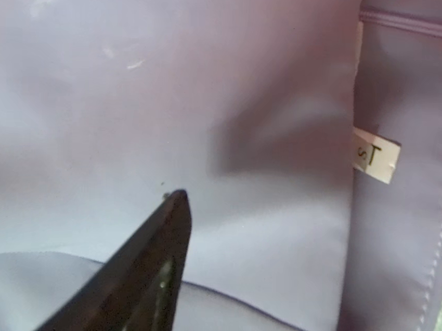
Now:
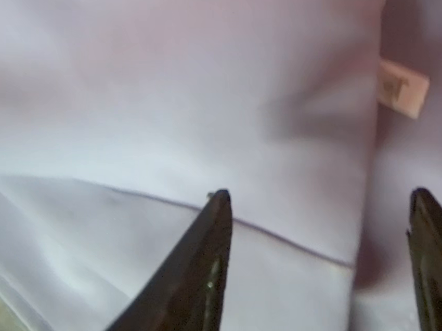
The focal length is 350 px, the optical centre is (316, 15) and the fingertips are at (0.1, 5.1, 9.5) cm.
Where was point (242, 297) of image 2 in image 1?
out of view
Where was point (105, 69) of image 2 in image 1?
[90, 148]
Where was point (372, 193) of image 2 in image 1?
[350, 259]
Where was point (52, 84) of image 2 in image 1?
[39, 163]
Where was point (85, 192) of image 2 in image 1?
[64, 264]
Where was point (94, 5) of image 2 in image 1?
[79, 89]
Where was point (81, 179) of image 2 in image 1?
[62, 252]
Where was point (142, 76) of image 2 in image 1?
[123, 157]
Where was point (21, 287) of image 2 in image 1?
out of view
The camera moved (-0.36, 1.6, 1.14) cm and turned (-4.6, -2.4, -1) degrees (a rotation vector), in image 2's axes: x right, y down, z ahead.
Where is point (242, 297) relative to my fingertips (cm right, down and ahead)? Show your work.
Match in image 1: out of view, so can't triangulate
Estimated depth ≈ 12.5 cm
Right of the camera ≈ -2.6 cm
Down from the camera ≈ 9.4 cm
From the fingertips = (right, down, depth) - fingertips = (-2.6, 9.4, 12.5) - (0.1, 5.1, 9.5) = (-2.7, 4.3, 3.0) cm
Between the fingers? no
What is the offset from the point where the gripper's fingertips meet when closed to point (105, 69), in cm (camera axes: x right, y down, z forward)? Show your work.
Match in image 1: (90, 148)
Lens distortion: small, but non-square pixels can throw off triangulation
Estimated depth ≈ 11.0 cm
Right of the camera = (x - centre x) × depth / focal length = (105 - 316) × 11.0 / 350 = -6.6 cm
Down from the camera = (y - centre y) × depth / focal length = (69 - 15) × 11.0 / 350 = 1.7 cm
From the fingertips = (right, down, depth) - fingertips = (-6.6, 1.7, 11.0) - (0.1, 5.1, 9.5) = (-6.7, -3.4, 1.5) cm
Between the fingers? no
